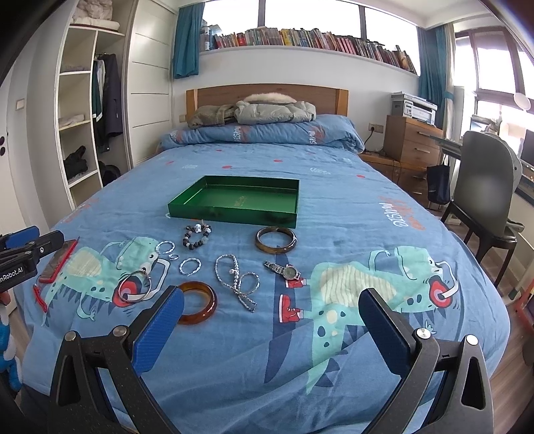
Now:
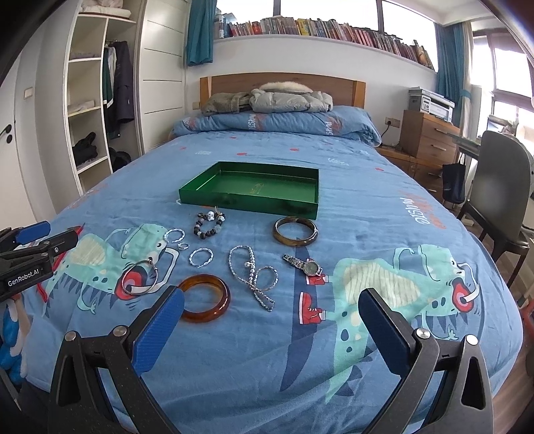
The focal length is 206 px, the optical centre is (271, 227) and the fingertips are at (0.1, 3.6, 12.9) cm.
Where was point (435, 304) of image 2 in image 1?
[410, 301]
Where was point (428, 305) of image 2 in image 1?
[403, 302]
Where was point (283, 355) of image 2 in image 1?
[265, 350]
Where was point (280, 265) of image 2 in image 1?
[261, 271]
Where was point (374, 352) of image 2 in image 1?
[350, 346]
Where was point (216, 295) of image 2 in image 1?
[204, 300]
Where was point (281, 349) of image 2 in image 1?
[263, 345]
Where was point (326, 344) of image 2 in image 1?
[304, 340]
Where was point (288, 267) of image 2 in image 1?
[269, 273]
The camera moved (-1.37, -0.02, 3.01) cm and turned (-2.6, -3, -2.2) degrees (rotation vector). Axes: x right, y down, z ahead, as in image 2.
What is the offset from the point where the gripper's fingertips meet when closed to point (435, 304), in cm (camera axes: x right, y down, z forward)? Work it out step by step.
Same point in image 1: (410, 301)
Lens distortion: too large to triangulate
Depth by eye: about 20.9 cm
Right of the camera: about 23.2 cm
Down from the camera: about 10.9 cm
Offset = (right, down, depth) - fingertips = (23.2, 10.9, 20.9) - (0.1, 3.6, 12.9) = (23.1, 7.3, 8.0) cm
Would closing now pinch that exact spot? no
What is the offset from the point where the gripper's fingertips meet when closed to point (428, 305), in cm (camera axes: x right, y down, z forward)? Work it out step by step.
Same point in image 1: (403, 302)
Lens distortion: too large to triangulate
Depth by eye: about 20.9 cm
Right of the camera: about 21.6 cm
Down from the camera: about 10.8 cm
Offset = (right, down, depth) - fingertips = (21.6, 10.8, 20.9) - (0.1, 3.6, 12.9) = (21.5, 7.2, 8.0) cm
Would closing now pinch that exact spot? no
